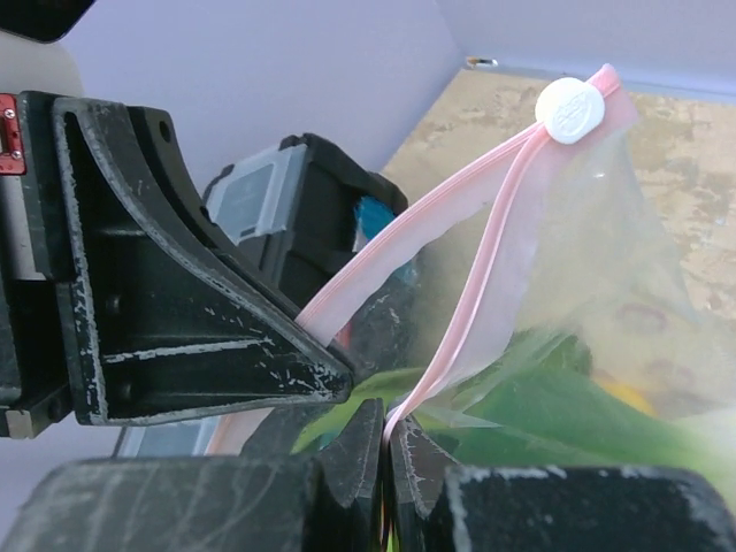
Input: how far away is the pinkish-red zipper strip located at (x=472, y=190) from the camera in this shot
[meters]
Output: around 0.149 m
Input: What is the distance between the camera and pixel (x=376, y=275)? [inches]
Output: around 6.5 in
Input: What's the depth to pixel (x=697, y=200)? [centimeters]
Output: around 44.3 cm
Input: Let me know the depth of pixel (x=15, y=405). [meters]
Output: around 0.141 m
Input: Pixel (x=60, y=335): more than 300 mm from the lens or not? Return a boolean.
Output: false
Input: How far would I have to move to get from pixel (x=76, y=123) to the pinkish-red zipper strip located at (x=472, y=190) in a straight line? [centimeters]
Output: around 11.3 cm
